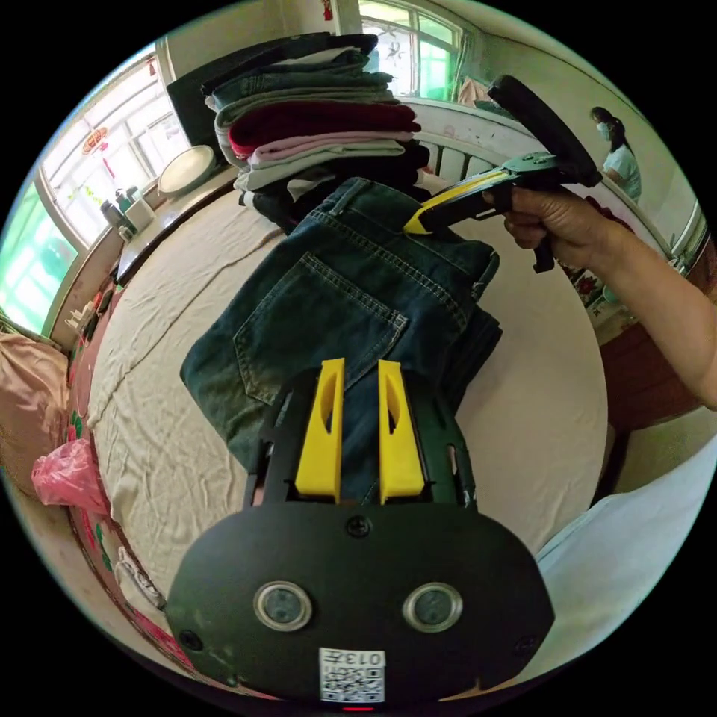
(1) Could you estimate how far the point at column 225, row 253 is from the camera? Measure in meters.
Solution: It's 0.340 meters away.
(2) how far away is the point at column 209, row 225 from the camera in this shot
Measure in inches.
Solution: Around 15.7 inches.
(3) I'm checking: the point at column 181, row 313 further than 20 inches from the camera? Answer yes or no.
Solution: No
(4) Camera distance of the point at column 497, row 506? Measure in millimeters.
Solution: That's 177 millimeters.
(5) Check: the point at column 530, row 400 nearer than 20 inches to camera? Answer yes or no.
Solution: Yes
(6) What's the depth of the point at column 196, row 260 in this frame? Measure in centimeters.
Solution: 34.4 centimeters, roughly.
